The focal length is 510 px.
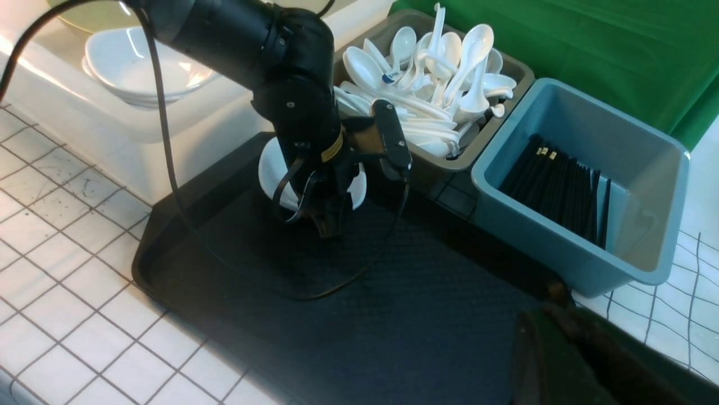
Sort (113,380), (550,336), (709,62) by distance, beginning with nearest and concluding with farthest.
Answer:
(550,336)
(113,380)
(709,62)

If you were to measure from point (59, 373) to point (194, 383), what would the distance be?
10.9 centimetres

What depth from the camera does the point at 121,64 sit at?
0.53 meters

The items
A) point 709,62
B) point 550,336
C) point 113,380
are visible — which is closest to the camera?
point 550,336

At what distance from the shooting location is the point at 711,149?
0.85 metres

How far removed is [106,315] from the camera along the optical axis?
1.514 ft

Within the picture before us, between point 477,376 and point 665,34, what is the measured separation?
484mm

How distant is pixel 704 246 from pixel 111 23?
2.715 feet

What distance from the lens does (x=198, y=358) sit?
45.4 centimetres

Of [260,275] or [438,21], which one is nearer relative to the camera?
[260,275]

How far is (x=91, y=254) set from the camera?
1.633 ft

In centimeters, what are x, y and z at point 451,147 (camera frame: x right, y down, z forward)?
(11.2, -7.3, 61.6)

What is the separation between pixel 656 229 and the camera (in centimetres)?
58.1

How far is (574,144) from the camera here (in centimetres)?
74.7

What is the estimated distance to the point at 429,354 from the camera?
19.73 inches

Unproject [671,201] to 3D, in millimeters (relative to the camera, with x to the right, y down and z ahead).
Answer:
(365, -8, 597)

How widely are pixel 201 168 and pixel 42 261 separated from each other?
17.3 centimetres

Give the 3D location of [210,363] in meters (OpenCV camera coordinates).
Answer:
(-0.131, 0.138, 0.454)

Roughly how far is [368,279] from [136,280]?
8.95 inches

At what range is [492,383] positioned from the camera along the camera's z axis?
49.5 centimetres

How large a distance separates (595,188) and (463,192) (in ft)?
0.66

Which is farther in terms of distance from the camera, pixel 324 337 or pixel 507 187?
pixel 507 187

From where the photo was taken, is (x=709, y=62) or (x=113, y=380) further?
(x=709, y=62)
